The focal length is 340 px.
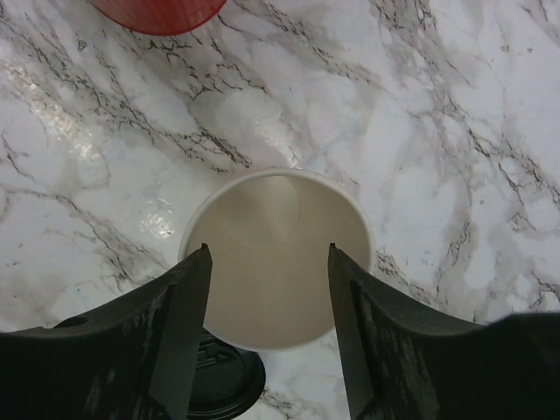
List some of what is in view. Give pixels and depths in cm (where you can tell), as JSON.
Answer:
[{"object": "black lid", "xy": [224, 387], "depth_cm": 28.9}, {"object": "red cup", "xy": [157, 10]}]

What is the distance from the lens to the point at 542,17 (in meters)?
0.255

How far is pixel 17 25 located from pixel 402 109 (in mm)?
258

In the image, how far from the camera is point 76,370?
0.176 feet

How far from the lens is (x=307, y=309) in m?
0.181

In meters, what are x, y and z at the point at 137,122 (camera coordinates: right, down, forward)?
(-0.098, -0.061, 0.231)

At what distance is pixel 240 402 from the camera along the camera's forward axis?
28.7cm

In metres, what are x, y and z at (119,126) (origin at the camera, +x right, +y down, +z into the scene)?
(-0.110, -0.057, 0.230)

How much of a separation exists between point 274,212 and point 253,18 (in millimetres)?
132

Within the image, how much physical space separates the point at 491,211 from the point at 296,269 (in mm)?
188

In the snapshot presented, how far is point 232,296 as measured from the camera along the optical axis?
185 mm

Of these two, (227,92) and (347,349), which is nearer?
(347,349)

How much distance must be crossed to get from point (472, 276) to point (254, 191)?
21.1 centimetres

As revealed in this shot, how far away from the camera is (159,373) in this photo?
88 millimetres

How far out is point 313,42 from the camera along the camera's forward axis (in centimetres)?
23.5

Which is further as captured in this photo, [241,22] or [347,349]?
[241,22]

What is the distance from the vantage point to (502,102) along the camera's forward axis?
0.267 meters

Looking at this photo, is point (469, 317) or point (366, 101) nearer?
point (366, 101)
